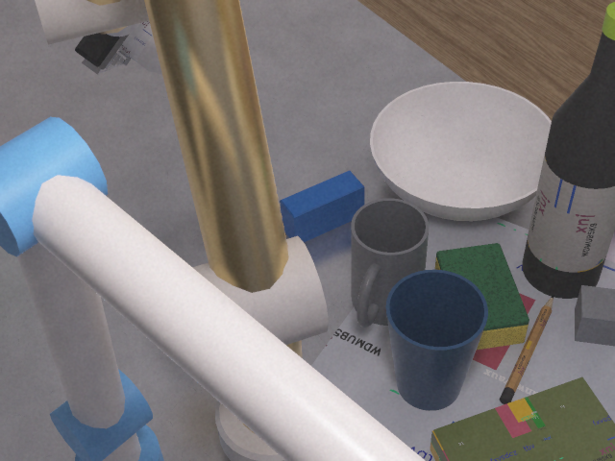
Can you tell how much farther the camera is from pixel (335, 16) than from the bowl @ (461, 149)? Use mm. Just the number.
198
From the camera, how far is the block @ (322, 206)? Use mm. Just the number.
921
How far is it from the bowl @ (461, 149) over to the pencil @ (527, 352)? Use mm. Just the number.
282
